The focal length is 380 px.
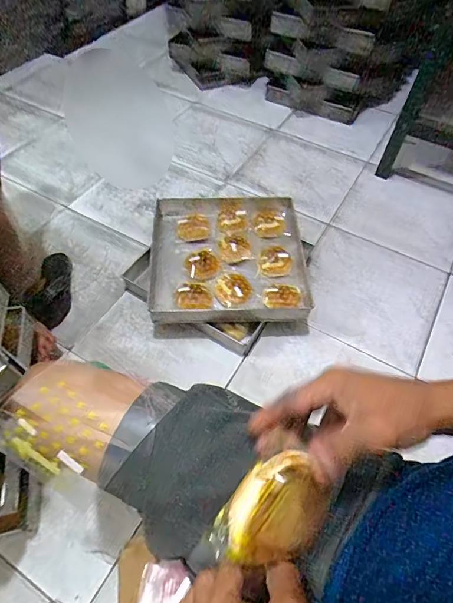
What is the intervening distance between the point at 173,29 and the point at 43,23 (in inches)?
31.48

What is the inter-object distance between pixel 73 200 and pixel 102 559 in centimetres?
118.5

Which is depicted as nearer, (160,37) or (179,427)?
(179,427)

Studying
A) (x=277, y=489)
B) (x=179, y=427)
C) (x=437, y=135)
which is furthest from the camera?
(x=437, y=135)

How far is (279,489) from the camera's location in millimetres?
294

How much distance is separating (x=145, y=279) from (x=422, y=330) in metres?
0.802

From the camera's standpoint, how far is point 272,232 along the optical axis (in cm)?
117.8

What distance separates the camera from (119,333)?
3.456 feet

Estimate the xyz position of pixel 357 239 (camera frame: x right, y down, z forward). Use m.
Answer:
(0.455, -0.216, 1.314)

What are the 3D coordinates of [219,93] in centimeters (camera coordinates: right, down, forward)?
(-4.1, -115.0, 209.5)

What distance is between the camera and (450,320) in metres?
1.081

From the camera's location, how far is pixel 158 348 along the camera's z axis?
1019 millimetres

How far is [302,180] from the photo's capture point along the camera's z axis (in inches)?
59.00

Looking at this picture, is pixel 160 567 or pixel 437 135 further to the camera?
pixel 437 135

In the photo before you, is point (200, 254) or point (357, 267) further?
point (357, 267)

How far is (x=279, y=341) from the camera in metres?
1.044

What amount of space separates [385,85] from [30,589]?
1.992 metres

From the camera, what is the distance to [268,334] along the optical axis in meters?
1.049

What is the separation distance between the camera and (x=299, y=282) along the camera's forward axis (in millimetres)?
1078

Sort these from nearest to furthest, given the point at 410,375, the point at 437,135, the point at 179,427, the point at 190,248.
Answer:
the point at 179,427, the point at 410,375, the point at 190,248, the point at 437,135

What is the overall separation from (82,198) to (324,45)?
3.673 feet

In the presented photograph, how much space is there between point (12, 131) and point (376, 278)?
5.663 feet

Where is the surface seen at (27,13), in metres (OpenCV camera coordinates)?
(-1.142, -1.653, 2.173)
